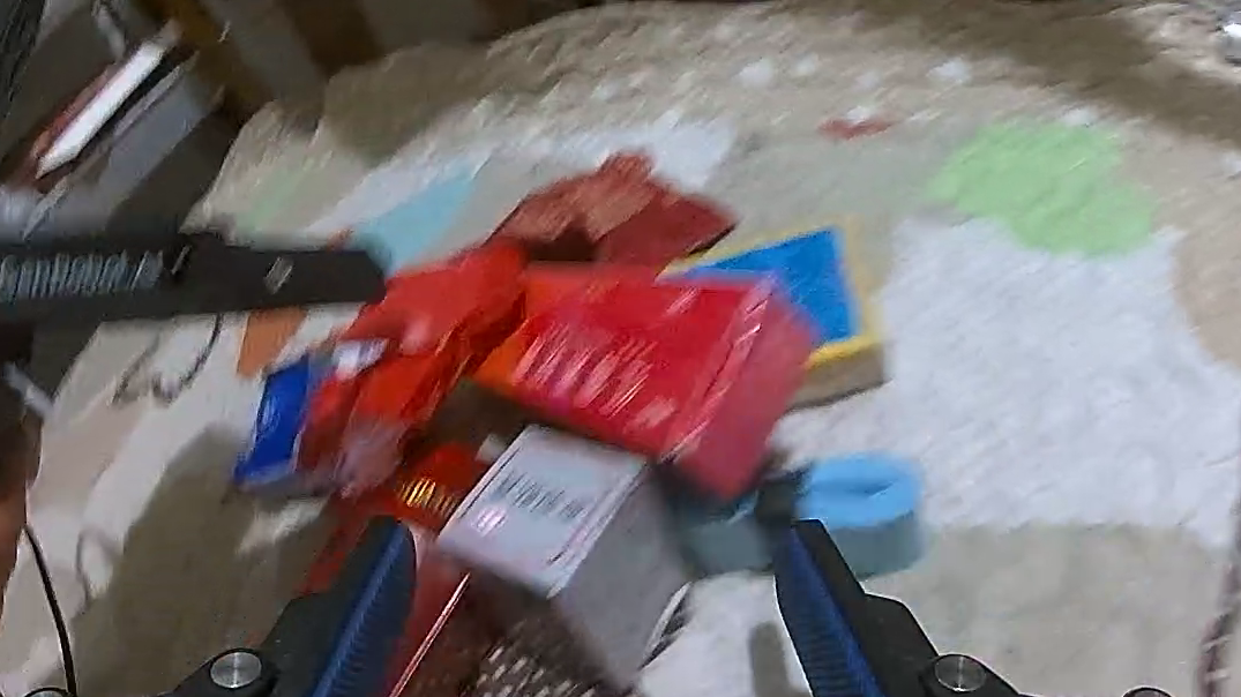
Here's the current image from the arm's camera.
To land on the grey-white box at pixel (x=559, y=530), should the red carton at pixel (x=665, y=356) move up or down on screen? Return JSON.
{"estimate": "down"}
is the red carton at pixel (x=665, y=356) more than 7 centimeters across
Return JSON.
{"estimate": false}
